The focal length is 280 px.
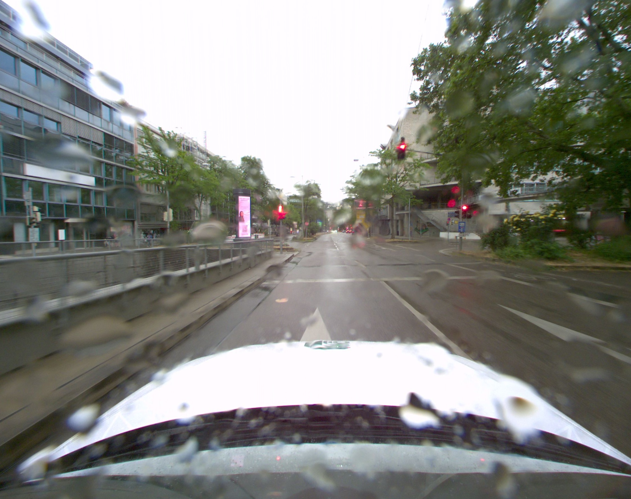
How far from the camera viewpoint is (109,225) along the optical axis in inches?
1270

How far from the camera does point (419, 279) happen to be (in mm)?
8550

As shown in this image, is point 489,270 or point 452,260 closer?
point 489,270

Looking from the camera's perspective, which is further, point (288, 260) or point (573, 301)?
point (288, 260)

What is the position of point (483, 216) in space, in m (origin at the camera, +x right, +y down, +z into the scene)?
(25.54, -4.91, 40.93)

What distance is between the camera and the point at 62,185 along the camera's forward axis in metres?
25.1

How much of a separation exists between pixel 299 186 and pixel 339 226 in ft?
38.8

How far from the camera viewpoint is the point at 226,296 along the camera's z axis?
6473mm

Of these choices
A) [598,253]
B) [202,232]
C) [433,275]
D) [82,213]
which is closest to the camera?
[433,275]

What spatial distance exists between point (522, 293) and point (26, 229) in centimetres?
3265

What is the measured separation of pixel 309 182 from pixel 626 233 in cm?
4478

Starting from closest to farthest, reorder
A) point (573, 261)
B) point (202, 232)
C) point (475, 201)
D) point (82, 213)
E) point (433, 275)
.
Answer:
point (433, 275) < point (573, 261) < point (82, 213) < point (475, 201) < point (202, 232)

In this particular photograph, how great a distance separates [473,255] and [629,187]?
289 inches

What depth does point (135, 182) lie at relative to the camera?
102ft

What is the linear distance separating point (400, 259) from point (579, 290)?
29.4 feet

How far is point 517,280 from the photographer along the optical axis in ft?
26.4

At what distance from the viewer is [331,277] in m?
9.65

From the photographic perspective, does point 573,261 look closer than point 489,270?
No

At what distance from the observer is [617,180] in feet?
49.3

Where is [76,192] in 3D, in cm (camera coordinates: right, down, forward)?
(-2256, -536, 2661)

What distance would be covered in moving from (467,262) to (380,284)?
7.07 m

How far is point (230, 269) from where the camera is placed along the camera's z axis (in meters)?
9.47

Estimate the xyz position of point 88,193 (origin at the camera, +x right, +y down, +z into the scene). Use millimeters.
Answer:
(-22568, -5558, 28070)
